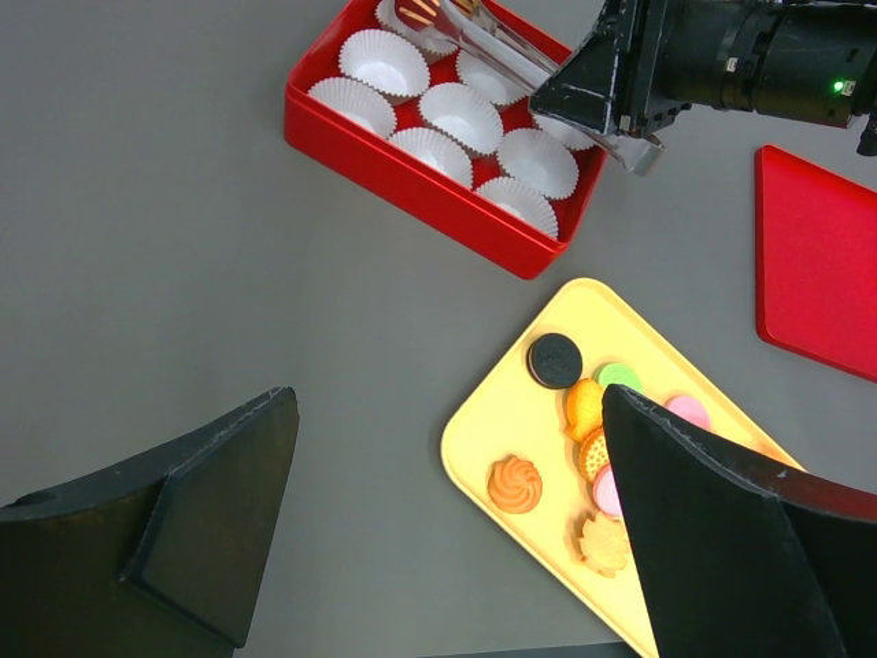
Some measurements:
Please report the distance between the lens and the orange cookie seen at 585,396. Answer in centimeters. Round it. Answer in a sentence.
Relative to the camera, the orange cookie seen at 585,396 sits at a depth of 42 cm.
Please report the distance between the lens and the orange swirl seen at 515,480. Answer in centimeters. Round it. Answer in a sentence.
Relative to the camera, the orange swirl seen at 515,480 sits at a depth of 39 cm.
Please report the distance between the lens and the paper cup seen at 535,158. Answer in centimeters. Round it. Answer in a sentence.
Relative to the camera, the paper cup seen at 535,158 sits at a depth of 49 cm.
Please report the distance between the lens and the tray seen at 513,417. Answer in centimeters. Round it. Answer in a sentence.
Relative to the camera, the tray seen at 513,417 sits at a depth of 42 cm.
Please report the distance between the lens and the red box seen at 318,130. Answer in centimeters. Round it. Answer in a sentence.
Relative to the camera, the red box seen at 318,130 sits at a depth of 41 cm.
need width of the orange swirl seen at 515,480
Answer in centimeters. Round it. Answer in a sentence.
For the orange swirl seen at 515,480, the width is 4 cm.
